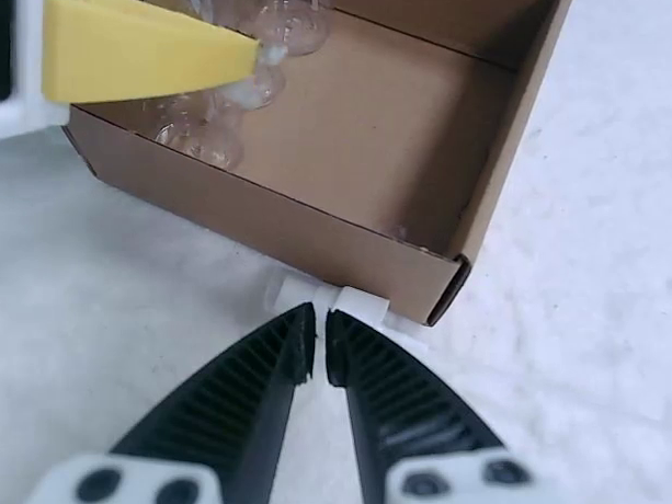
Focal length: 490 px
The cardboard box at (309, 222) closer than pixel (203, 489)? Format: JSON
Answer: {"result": false}
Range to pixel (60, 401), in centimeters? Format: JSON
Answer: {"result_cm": 19}
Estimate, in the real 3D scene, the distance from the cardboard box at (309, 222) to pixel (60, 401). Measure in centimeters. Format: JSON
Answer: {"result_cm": 12}
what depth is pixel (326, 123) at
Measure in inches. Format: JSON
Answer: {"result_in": 11}
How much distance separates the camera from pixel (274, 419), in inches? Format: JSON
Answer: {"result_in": 4}
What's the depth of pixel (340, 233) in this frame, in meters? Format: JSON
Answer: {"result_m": 0.18}
